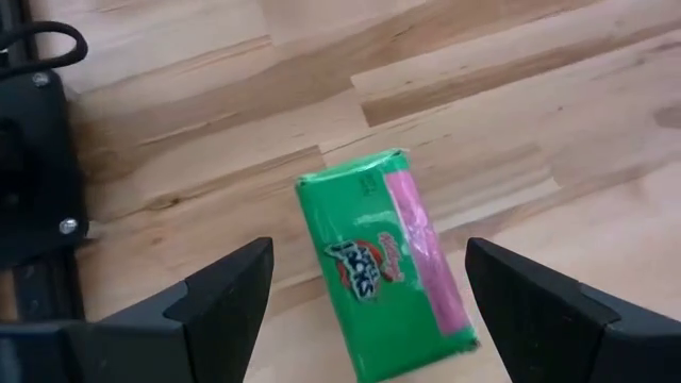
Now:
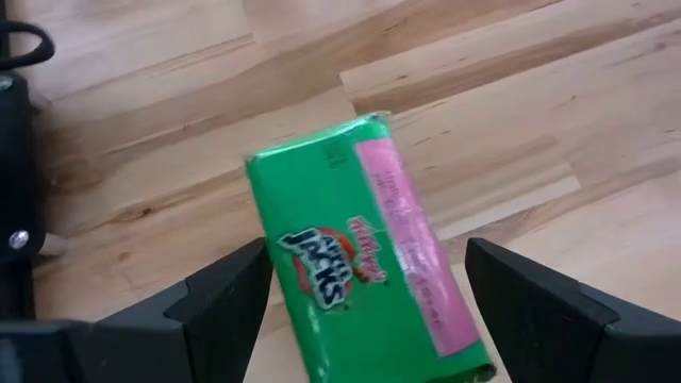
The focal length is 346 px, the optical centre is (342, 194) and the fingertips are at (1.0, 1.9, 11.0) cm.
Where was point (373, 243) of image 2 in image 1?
[396, 252]
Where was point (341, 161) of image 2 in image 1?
[372, 189]
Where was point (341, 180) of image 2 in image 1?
[372, 204]
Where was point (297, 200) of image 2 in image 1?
[339, 219]
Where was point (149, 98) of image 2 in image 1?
[173, 94]
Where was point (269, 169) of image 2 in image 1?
[317, 193]
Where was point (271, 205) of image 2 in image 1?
[319, 222]
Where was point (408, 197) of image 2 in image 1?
[422, 217]
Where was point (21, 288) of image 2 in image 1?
[67, 268]
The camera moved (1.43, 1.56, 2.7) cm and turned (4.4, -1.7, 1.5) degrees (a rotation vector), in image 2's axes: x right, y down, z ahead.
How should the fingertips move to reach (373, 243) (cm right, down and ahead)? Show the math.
Same point in image 1: (396, 252)
Lens distortion: small
Corrected for the turn = (396, 252) rotated by (-4.4, 1.7, -1.5) degrees = (409, 278)
Disparity in x = 409 - 373 = 36 px
Pixels from centre = 409 - 342 = 67 px
Depth = (focal length * move right - pixels from centre * move ahead) / disparity = (346 * 1.43 - 67 * 2.7) / 36 = (494.78 - 180.9) / 36 = 313.88 / 36 = 8.7 cm
Right of the camera = (x - centre x) * depth / focal length = (373 - 342) * 8.7 / 346 = 0.8 cm
Down from the camera = (y - centre y) * depth / focal length = (243 - 194) * 8.7 / 346 = 1.2 cm
From the fingertips = (right, down, depth) - fingertips = (0.8, 1.2, 8.7) - (1.0, 1.9, 11.0) = (-0.2, -0.7, -2.3) cm
Would the fingertips close on that exact spot? maybe
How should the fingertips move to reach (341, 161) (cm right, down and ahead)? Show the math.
Same point in image 1: (372, 189)
Lens distortion: small
Corrected for the turn = (372, 189) rotated by (-4.4, 1.7, -1.5) degrees = (383, 215)
Disparity in y = 215 - 161 = 54 px
Pixels from centre = 215 - 194 = 21 px
Depth = (focal length * move down - pixels from centre * move ahead) / disparity = (346 * 1.56 - 21 * 2.7) / 54 = (539.76 - 56.7) / 54 = 483.06 / 54 = 8.9 cm
Right of the camera = (x - centre x) * depth / focal length = (341 - 342) * 8.9 / 346 = 0.0 cm
Down from the camera = (y - centre y) * depth / focal length = (161 - 194) * 8.9 / 346 = -0.8 cm
From the fingertips = (right, down, depth) - fingertips = (0.0, -0.8, 8.9) - (1.0, 1.9, 11.0) = (-1.0, -2.7, -2.1) cm
Would the fingertips close on that exact spot? no
